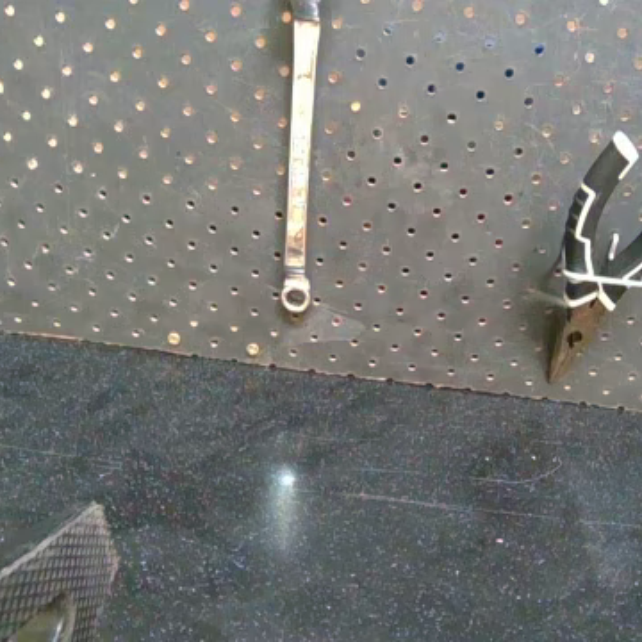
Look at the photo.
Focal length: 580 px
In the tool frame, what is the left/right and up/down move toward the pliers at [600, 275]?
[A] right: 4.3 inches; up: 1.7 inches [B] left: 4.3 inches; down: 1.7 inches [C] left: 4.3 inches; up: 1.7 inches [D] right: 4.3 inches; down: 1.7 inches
[D]
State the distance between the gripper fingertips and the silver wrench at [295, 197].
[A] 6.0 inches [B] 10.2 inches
[B]
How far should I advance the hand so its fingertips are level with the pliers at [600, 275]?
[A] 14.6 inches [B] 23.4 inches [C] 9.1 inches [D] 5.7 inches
[C]
